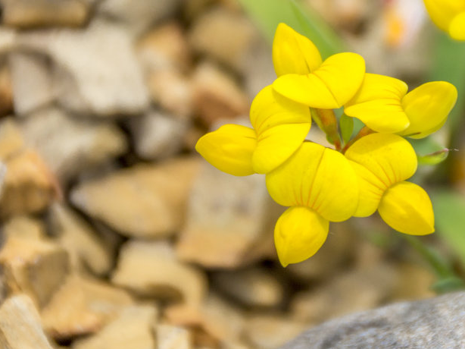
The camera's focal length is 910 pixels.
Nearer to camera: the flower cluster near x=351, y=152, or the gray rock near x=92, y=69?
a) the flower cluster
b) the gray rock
a)
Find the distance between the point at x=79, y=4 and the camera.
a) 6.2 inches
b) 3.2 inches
a)
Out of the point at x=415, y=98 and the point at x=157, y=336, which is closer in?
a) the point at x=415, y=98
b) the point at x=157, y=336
a)
